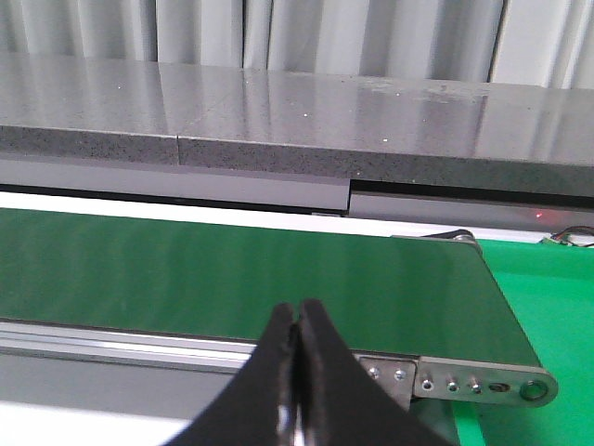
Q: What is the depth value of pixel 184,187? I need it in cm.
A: Around 60.9 centimeters
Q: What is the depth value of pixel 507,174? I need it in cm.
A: Around 55.5 centimeters
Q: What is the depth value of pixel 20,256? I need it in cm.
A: Around 35.7 centimeters
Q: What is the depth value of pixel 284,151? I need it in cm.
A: Around 56.7 centimeters
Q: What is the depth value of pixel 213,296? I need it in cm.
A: Around 32.2 centimeters
